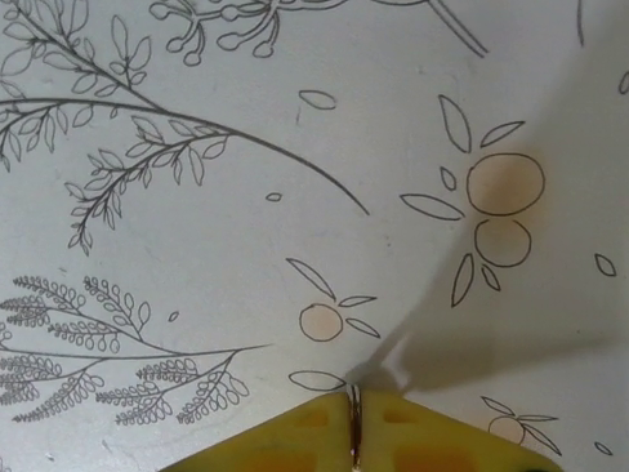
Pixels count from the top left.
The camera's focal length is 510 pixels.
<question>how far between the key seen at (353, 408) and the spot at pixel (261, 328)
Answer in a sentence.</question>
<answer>Taking depth into account, the key seen at (353, 408) and the spot at pixel (261, 328) are 2.5 cm apart.</answer>
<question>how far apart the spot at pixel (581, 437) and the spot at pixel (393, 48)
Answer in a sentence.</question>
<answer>The 3D distance between the spot at pixel (581, 437) and the spot at pixel (393, 48) comes to 7.7 cm.</answer>
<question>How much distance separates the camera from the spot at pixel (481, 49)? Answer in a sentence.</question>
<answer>The spot at pixel (481, 49) lies at roughly 8.0 cm from the camera.</answer>
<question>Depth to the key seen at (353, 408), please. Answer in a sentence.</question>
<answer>From where the picture was taken, the key seen at (353, 408) is about 8.8 cm away.</answer>
